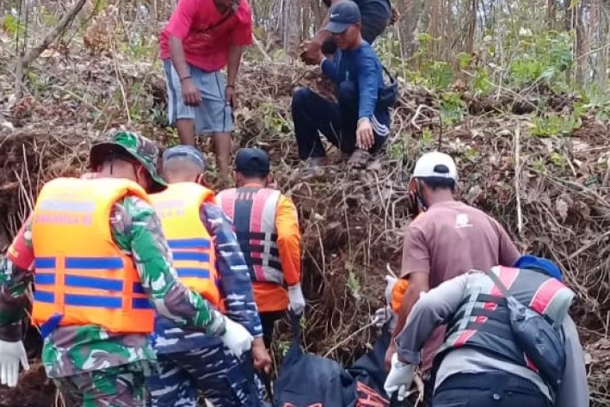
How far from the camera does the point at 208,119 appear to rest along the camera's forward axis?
6.94 m

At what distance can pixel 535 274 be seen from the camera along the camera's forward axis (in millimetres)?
3840

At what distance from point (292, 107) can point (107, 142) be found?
3.32m

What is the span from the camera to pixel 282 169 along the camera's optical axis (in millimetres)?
7185

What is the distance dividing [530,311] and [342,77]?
3441mm

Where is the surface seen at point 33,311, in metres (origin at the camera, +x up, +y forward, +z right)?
(-0.44, 3.87, -1.12)

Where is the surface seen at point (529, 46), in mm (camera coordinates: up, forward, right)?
(1568, 9286, 2237)

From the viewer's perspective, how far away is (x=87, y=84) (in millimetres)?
7900

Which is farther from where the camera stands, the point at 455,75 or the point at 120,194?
the point at 455,75

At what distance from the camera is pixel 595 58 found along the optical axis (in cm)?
1059

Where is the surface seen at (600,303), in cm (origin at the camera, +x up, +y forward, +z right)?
(-72, 664, 212)

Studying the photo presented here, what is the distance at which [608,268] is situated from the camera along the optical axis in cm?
666

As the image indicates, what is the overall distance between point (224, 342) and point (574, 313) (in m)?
3.31

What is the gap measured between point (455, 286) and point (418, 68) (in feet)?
20.4

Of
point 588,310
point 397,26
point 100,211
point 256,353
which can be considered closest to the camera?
point 100,211

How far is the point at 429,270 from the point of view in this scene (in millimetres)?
4368

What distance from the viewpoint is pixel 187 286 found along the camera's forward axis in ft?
13.1

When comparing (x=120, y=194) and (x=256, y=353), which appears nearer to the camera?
(x=120, y=194)

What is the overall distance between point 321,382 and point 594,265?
9.40 feet

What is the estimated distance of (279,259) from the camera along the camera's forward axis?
5.24 metres

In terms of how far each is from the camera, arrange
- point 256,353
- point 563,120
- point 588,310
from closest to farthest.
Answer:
point 256,353 → point 588,310 → point 563,120

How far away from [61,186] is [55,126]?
3245mm

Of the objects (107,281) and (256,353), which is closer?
(107,281)
